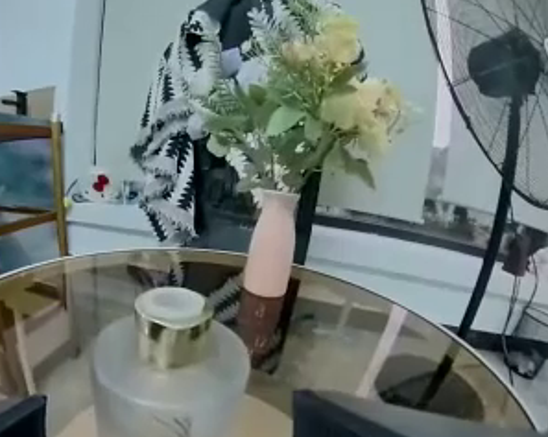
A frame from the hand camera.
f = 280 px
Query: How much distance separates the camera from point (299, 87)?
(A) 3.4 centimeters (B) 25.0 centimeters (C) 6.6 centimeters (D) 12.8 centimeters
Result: (B)
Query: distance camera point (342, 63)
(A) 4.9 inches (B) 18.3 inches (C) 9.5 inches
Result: (C)
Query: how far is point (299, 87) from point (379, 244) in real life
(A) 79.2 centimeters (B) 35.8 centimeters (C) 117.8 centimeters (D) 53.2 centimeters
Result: (C)
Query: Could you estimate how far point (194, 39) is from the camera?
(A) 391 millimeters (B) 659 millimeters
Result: (B)
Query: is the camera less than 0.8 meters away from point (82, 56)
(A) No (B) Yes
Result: (A)
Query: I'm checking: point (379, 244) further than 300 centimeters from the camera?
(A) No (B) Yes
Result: (A)
